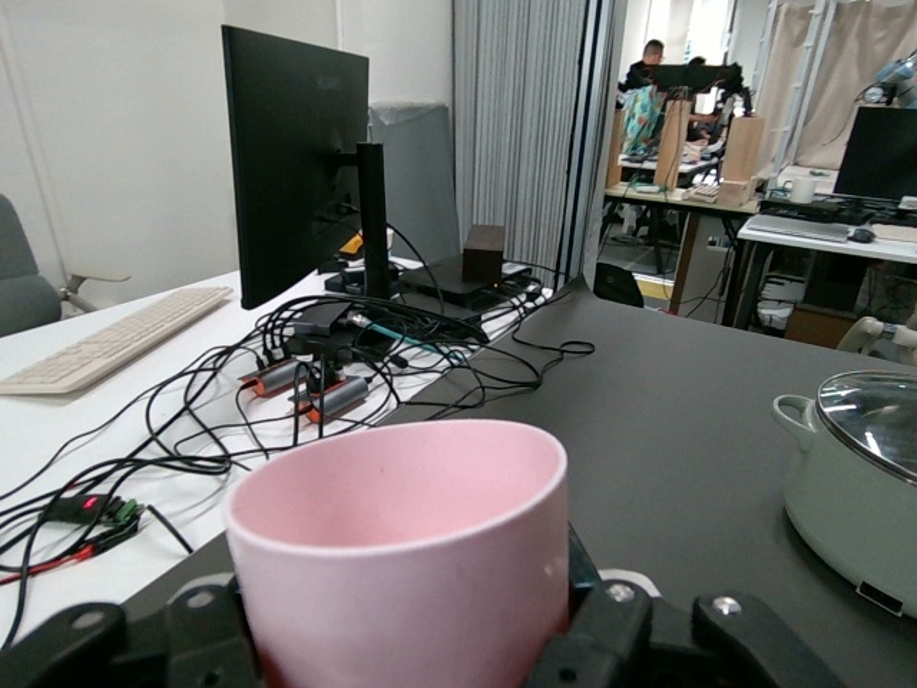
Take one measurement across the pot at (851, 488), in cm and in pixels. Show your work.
Actual span: about 20.1 cm
Edge pixels: (844, 374), (844, 576)
Span in pixels = 576 - 374 = 202 px
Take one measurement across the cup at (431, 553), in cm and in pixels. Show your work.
Actual span: about 6.9 cm
Edge pixels: (231, 553), (566, 553)
Span in pixels = 566 - 231 = 335 px
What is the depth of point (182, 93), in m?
2.155
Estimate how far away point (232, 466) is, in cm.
64.5
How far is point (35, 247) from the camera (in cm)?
182.2
